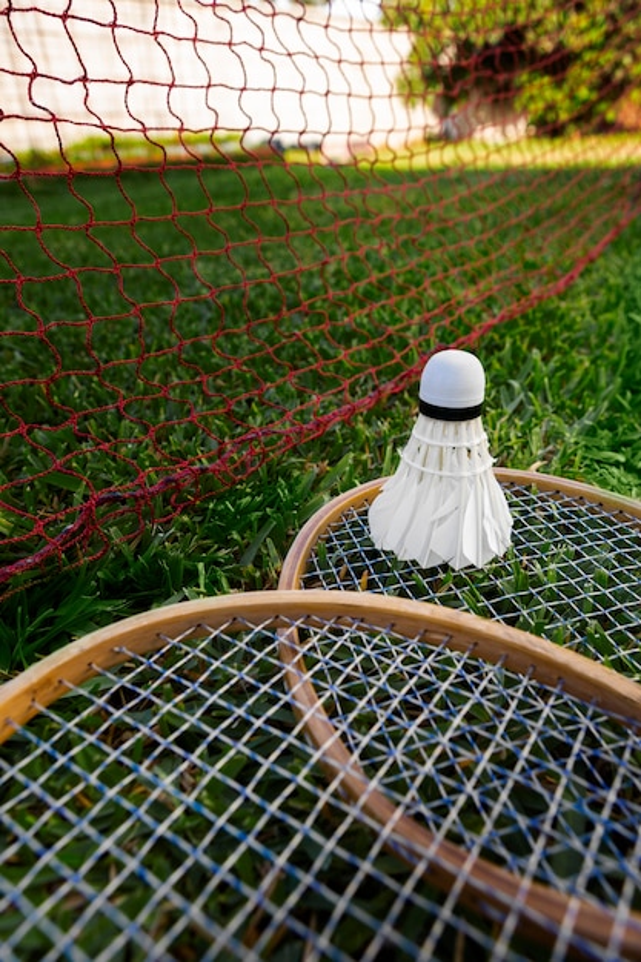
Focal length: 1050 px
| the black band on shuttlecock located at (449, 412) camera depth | 40.9 cm |
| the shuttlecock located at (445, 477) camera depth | 43.6 cm |
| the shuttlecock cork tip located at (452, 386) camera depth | 40.5 cm |
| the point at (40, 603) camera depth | 43.9 cm |
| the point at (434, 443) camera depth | 42.8 cm |
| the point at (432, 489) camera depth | 43.9 cm |
